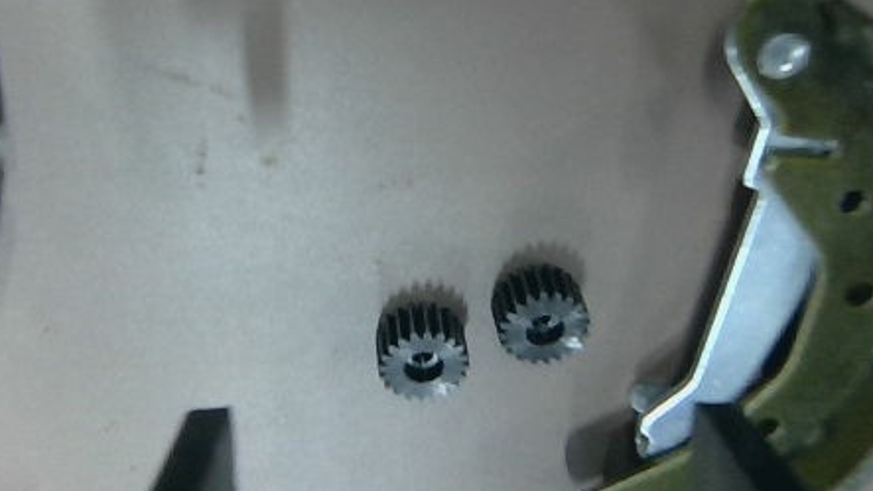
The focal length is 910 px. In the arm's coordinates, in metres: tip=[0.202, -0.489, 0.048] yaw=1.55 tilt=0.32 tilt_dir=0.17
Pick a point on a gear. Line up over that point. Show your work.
Gear: at (537, 300)
Where the gripper would land: (425, 258)
Error right in the picture ≈ 0.024 m
Error up in the picture ≈ -0.005 m
Picture right, in the arm's axes = (cos(yaw), sin(yaw)) = (cos(1.55), sin(1.55)) = (0.021, 1.000)
Picture up, in the arm's axes = (-sin(yaw), cos(yaw)) = (-1.000, 0.021)
Move = error right * picture right + error up * picture up = 0.024 * (0.021, 1.000) + (-0.005) * (-1.000, 0.021) = (0.006, 0.024) m
Goal = tip + move = (0.202, -0.489) + (0.006, 0.024) = (0.208, -0.465) m
Length of the move = sqrt(0.006^2 + 0.024^2) = 0.025 m
Already lined up (within 0.02 m)? 0.025 >= 0.02, so no
